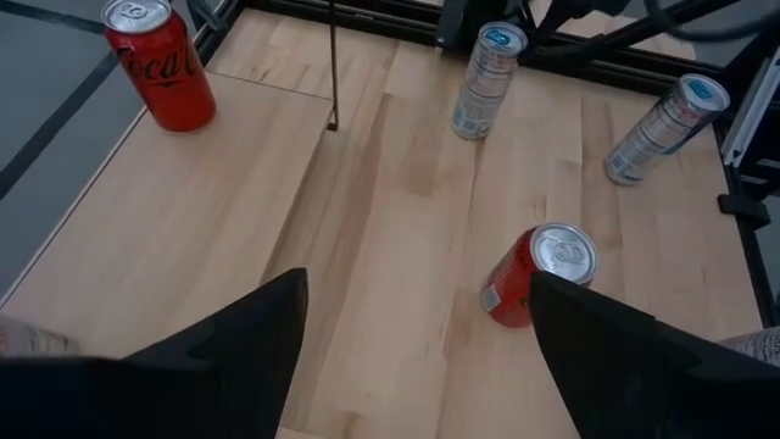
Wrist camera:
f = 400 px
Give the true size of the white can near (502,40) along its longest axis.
~5.5 inches.
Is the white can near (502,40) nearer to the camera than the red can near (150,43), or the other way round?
The red can.
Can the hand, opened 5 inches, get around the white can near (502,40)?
Yes.
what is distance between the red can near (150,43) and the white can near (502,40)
~13.2 inches.
